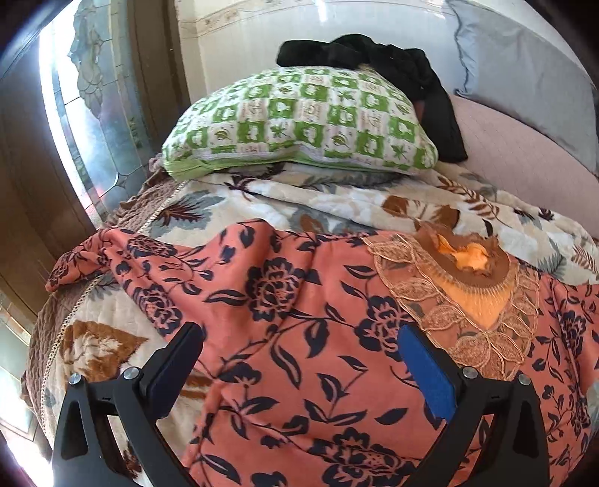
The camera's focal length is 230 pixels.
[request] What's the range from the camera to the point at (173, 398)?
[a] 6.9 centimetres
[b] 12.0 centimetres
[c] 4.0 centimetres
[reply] a
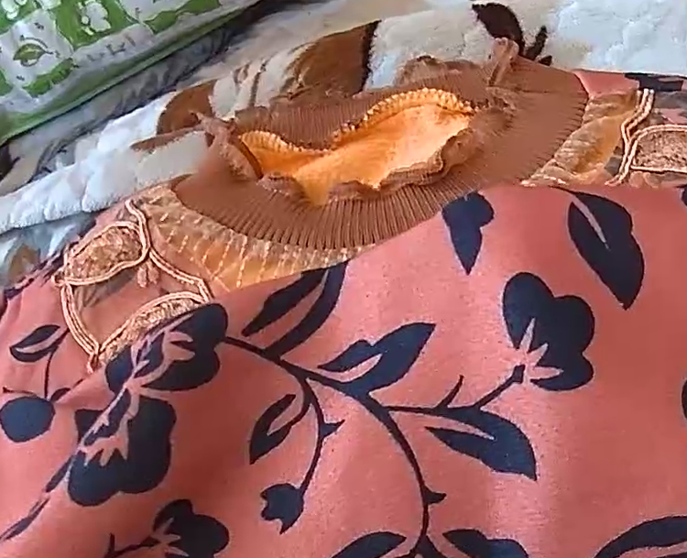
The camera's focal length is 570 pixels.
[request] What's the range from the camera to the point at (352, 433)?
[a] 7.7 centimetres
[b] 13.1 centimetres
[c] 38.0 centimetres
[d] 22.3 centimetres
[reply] b
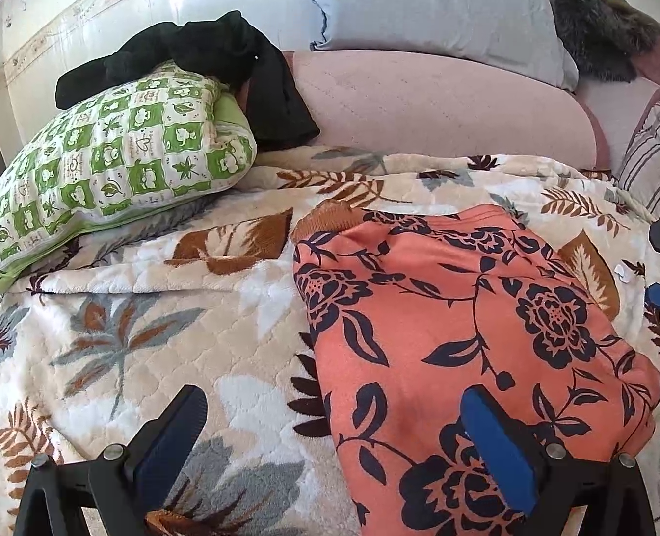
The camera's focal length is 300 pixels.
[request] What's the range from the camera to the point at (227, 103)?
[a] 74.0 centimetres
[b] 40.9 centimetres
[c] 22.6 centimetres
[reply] b
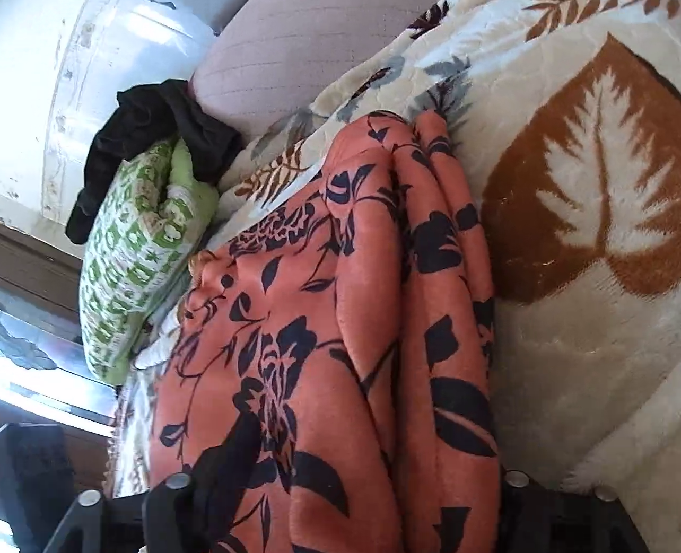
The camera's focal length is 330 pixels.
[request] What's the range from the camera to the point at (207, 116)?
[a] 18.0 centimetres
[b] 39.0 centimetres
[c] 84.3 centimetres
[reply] b
